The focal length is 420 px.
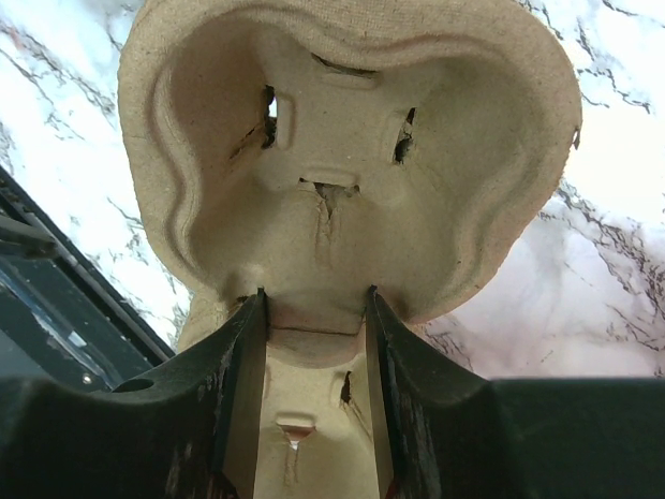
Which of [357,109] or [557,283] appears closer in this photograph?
[357,109]

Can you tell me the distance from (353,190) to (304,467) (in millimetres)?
134

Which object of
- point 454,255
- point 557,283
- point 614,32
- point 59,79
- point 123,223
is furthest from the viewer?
point 123,223

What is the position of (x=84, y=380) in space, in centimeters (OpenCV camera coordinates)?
(-23.9, 12.6, 40.3)

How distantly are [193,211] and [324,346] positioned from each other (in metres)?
0.067

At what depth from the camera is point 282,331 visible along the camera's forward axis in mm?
149

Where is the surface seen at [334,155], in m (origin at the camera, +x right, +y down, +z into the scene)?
(0.001, -0.031, 0.139)

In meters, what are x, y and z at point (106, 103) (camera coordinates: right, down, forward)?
(-0.140, -0.091, 0.260)

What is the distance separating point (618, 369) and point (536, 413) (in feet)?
0.907

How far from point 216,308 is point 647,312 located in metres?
0.232

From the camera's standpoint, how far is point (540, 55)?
8.3 centimetres

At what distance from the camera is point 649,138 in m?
0.193

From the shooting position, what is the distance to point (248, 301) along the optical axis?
0.135 meters

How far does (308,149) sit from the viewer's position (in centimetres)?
13.8

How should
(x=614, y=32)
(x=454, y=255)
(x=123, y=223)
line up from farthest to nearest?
1. (x=123, y=223)
2. (x=614, y=32)
3. (x=454, y=255)

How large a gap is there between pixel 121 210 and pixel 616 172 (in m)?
0.303

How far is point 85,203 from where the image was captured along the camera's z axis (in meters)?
0.303

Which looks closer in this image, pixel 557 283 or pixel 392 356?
pixel 392 356

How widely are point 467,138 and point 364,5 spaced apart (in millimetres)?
50

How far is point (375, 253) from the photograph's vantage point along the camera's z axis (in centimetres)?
14.7

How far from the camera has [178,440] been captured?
5.7cm

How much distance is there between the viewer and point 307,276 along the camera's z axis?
14.3 centimetres
